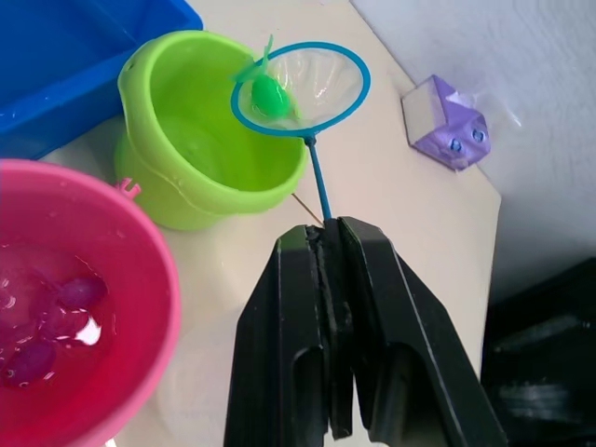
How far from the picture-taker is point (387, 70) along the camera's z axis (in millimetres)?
620

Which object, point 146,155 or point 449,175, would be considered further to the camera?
point 449,175

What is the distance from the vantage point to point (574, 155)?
62.9 centimetres

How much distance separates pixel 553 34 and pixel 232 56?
0.543m

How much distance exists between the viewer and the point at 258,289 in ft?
0.223

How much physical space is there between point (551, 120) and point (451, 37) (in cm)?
21.8

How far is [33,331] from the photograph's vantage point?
0.185 meters

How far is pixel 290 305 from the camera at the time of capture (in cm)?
6.1

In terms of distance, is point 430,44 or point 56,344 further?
point 430,44

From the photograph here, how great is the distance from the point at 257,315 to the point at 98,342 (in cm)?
17.9

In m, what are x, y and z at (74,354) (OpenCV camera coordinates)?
(-0.120, 0.072, 0.192)

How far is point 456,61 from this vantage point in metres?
0.615

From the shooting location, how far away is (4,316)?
18.0 cm

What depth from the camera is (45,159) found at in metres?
0.227

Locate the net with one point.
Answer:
(300, 88)

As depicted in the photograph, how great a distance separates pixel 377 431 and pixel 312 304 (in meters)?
0.026

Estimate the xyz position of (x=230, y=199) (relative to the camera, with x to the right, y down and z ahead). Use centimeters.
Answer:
(-3.9, -1.1, 20.2)

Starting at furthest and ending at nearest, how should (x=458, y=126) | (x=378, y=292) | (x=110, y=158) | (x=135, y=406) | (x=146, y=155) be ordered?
(x=458, y=126)
(x=110, y=158)
(x=146, y=155)
(x=135, y=406)
(x=378, y=292)
